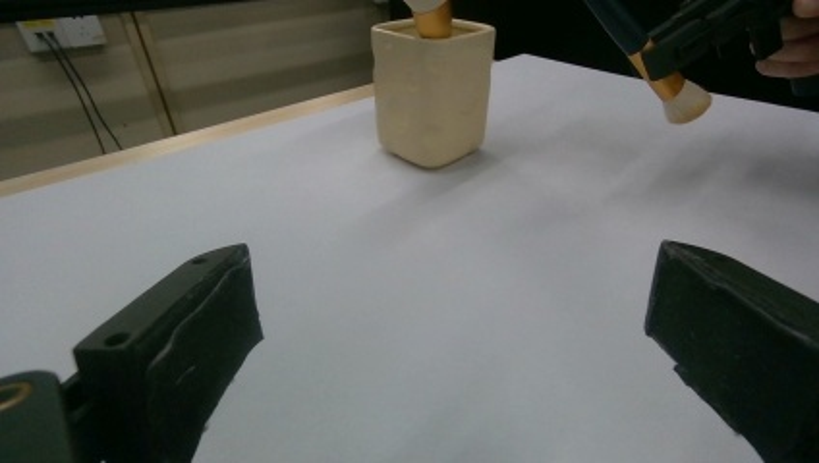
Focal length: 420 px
The estimated width of the cream square cup at 431,72 is 0.097 metres.
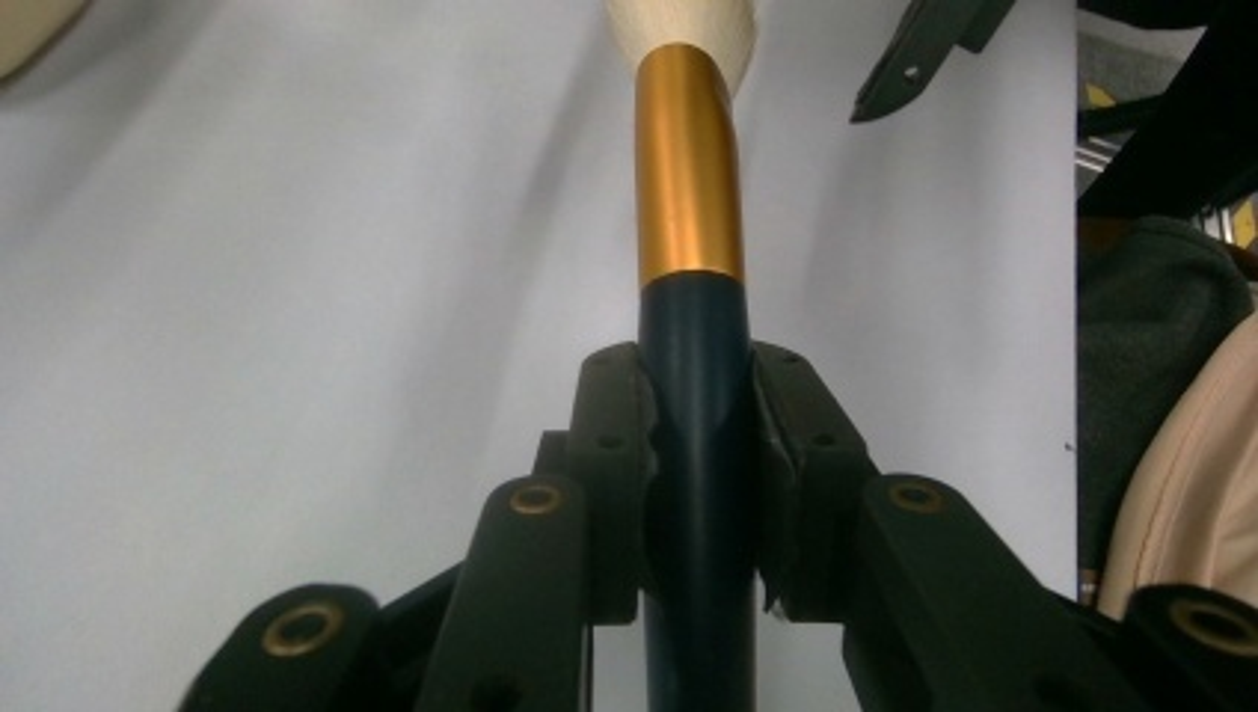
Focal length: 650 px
The estimated width of the gold ferrule at 686,149 is 0.015 metres.
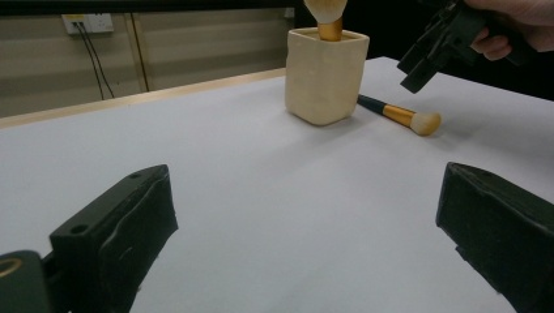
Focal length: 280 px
The estimated width of the cream ceramic cup at 324,61 is 0.097 metres.
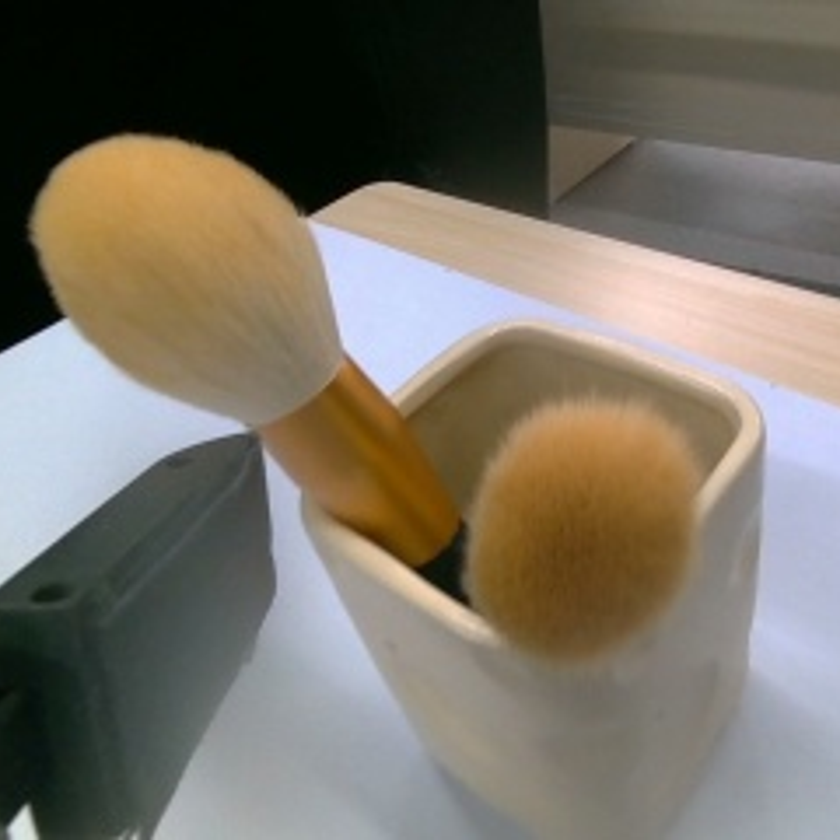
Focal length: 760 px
The estimated width of the makeup brush at 579,544 is 0.028 metres.
